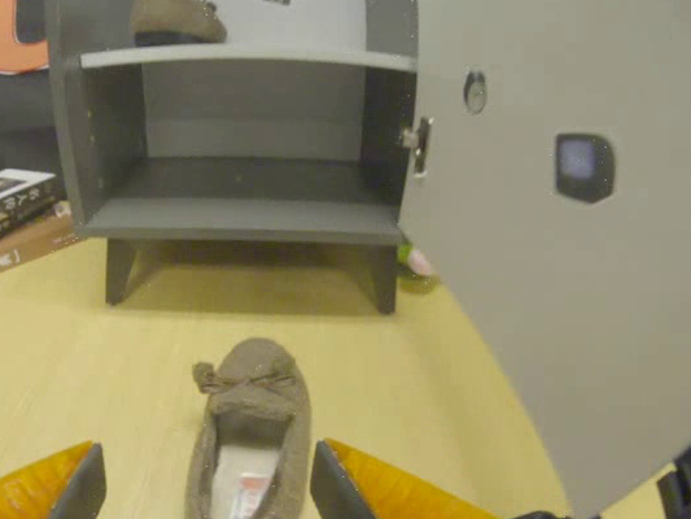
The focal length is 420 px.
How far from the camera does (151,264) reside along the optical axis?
0.542 m

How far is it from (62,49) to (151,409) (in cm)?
40.5

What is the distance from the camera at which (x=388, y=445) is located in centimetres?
31.6

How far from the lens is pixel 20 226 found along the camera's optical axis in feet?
1.662

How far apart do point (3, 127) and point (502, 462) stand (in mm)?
1073

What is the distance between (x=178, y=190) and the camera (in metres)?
0.491

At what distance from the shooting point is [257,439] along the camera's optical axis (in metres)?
0.277

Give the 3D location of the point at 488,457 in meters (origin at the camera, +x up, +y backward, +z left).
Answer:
(-0.186, -0.312, -0.141)

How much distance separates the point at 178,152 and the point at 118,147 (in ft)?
0.488

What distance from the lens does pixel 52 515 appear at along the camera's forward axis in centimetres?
6.6

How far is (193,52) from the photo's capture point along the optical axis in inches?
13.40

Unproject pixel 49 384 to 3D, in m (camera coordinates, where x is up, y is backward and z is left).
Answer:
(-0.137, -0.303, 0.269)

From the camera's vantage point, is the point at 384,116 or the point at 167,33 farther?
the point at 384,116

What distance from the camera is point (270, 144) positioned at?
63.6 cm

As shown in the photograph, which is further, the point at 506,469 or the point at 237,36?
the point at 237,36

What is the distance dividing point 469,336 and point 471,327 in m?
0.024
